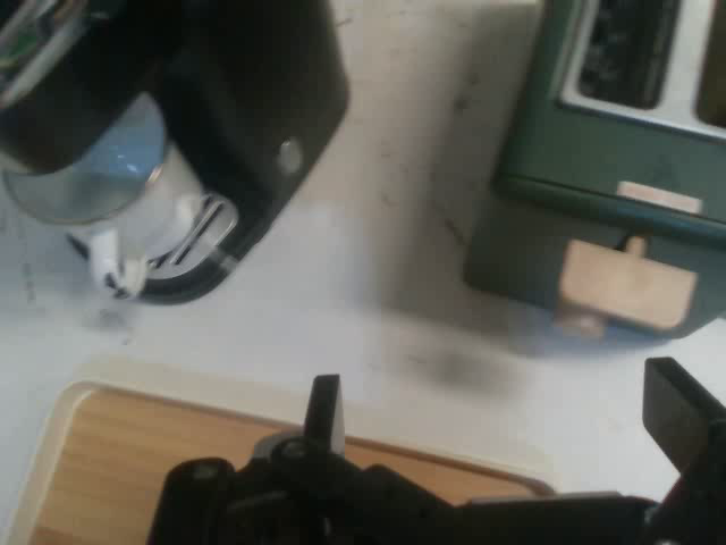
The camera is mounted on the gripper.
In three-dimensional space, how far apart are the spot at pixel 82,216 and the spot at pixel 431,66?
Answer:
roughly 25.0 centimeters
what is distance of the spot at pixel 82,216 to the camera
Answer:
roughly 35.9 centimeters
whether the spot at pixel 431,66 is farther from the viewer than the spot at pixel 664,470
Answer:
yes
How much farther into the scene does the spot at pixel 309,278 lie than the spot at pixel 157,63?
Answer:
roughly 14.5 centimeters
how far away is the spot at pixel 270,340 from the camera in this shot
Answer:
roughly 42.4 centimeters
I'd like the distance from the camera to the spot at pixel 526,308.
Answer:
roughly 42.1 centimeters
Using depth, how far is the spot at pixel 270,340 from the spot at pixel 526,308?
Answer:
roughly 15.9 centimeters
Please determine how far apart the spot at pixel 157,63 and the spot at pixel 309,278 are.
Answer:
roughly 17.9 centimeters
